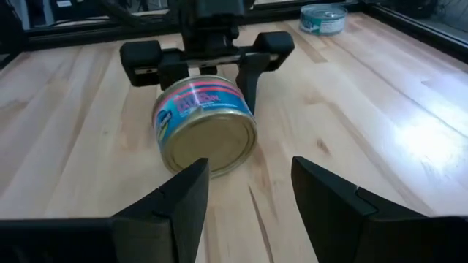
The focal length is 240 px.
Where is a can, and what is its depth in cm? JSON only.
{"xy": [203, 121], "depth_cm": 17.0}
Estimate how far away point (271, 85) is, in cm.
32.9
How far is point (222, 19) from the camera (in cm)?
21.9
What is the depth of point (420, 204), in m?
0.189
